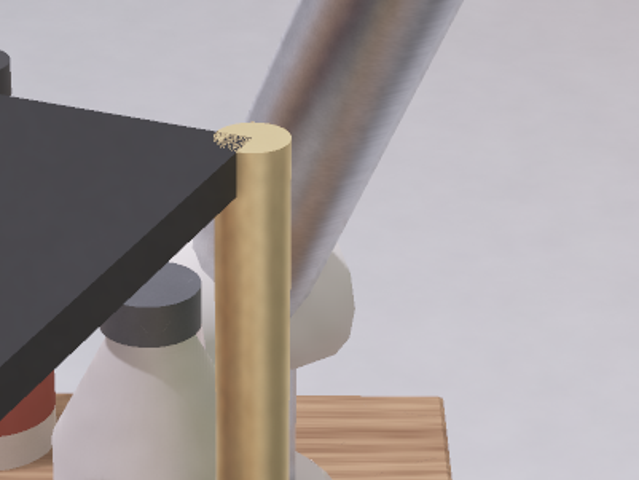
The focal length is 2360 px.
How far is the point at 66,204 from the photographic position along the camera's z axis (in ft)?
1.84

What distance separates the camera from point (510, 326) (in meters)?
2.70

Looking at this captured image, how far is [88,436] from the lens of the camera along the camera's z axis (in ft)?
2.23

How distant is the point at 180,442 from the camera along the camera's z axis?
2.219 ft

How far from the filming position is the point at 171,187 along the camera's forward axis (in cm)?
57.0

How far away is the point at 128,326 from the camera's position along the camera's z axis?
26.36 inches

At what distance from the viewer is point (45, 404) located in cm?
90.5
